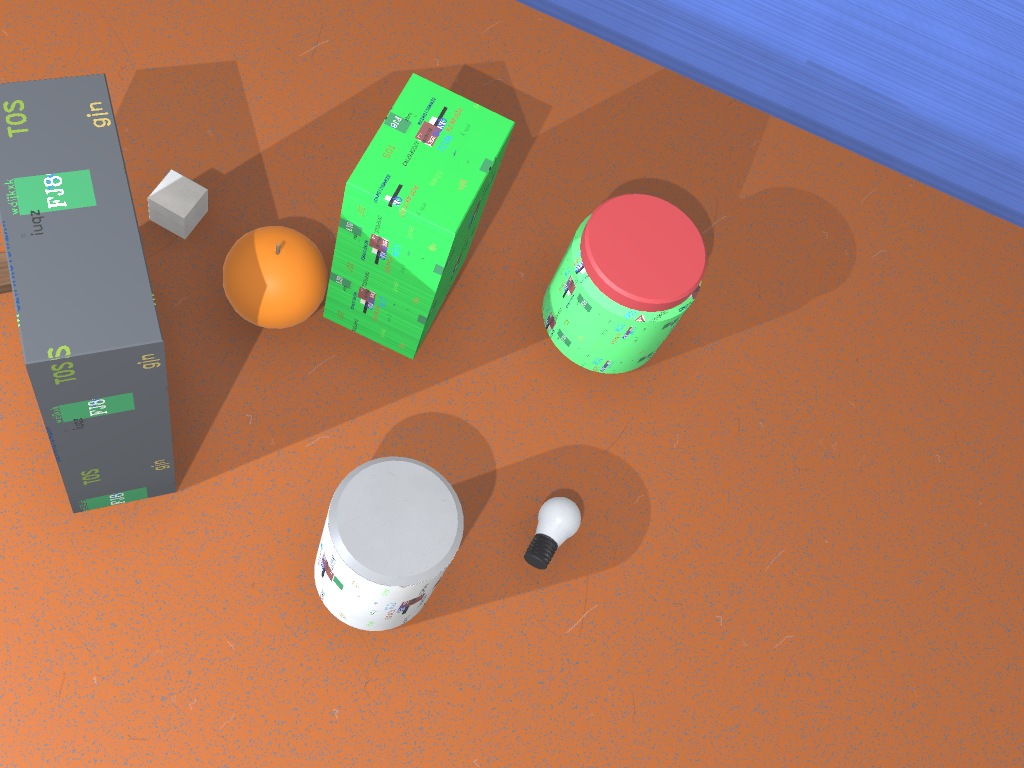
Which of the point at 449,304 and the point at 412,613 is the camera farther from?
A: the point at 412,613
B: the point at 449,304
B: the point at 449,304

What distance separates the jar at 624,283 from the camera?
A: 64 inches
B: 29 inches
B: 29 inches

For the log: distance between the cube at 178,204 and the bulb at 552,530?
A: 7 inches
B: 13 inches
B: 13 inches

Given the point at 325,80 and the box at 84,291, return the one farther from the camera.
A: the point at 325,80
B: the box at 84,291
A: the point at 325,80

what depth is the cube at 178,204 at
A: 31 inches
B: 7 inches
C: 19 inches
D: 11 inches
A: 31 inches

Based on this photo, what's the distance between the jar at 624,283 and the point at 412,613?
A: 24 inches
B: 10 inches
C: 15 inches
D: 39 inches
B: 10 inches

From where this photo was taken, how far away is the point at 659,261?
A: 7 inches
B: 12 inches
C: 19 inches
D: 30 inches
D: 30 inches

